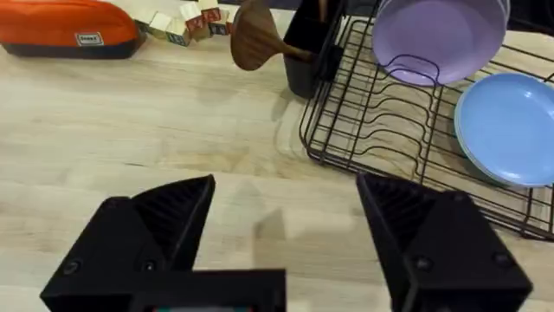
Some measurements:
Estimate how far from the lens the surface at (x=15, y=203) is.
18 in
Give the pixel coordinates of a purple plate. Not visible? Then just say "n/a".
(x=437, y=35)
Tell me which of the surface at (x=348, y=42) and the surface at (x=296, y=81) is more distant from the lens.
the surface at (x=348, y=42)
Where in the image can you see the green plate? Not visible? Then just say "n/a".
n/a
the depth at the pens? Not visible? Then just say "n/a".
n/a
